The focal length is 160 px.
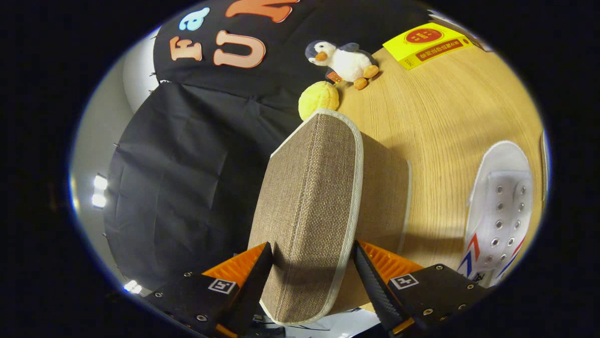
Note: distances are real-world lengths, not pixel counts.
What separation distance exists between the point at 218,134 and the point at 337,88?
0.812 m

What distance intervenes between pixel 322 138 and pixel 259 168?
0.950 metres

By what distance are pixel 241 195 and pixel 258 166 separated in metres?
0.238

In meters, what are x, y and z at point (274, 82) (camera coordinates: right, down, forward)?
(-0.164, -0.618, 0.882)

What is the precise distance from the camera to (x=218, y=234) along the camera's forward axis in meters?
0.885

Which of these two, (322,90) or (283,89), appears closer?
(322,90)

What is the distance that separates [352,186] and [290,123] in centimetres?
100.0

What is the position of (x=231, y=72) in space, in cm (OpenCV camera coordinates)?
(-43.3, -69.4, 78.9)

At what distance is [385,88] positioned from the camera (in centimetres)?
32.2

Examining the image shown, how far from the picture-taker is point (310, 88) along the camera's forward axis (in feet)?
1.641

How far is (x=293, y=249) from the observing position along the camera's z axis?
0.105m

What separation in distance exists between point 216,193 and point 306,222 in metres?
0.988

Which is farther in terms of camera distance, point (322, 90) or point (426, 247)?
point (322, 90)

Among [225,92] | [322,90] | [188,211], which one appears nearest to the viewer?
[322,90]

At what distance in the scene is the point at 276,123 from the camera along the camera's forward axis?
3.404 ft

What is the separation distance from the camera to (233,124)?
1.017m

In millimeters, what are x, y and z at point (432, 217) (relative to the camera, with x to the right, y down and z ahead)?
(171, 70, 152)

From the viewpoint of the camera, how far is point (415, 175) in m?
0.205

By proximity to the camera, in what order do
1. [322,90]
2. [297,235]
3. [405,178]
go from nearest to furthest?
[297,235]
[405,178]
[322,90]

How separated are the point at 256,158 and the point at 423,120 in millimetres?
964

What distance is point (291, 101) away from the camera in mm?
1023

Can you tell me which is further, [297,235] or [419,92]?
[419,92]

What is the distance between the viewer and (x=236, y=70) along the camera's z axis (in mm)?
774
